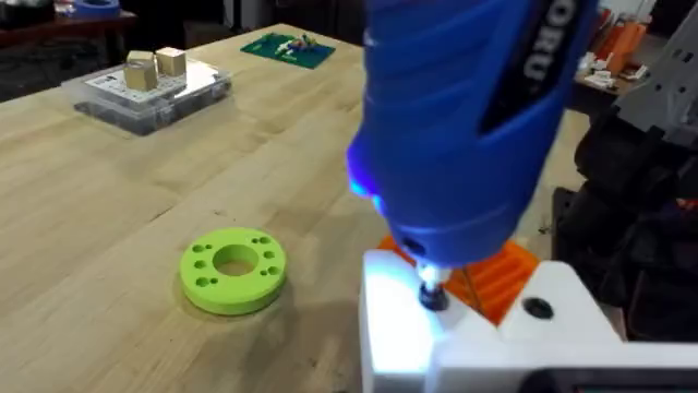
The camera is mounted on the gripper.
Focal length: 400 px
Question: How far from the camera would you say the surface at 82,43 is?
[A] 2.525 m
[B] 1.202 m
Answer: A

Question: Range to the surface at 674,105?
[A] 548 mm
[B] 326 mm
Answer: B

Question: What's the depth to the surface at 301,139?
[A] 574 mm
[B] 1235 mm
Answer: A

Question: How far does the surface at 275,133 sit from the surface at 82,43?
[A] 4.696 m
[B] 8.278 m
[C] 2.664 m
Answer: C

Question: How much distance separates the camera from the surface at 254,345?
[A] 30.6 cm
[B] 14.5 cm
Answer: A

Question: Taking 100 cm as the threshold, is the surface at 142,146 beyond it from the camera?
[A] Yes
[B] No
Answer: B

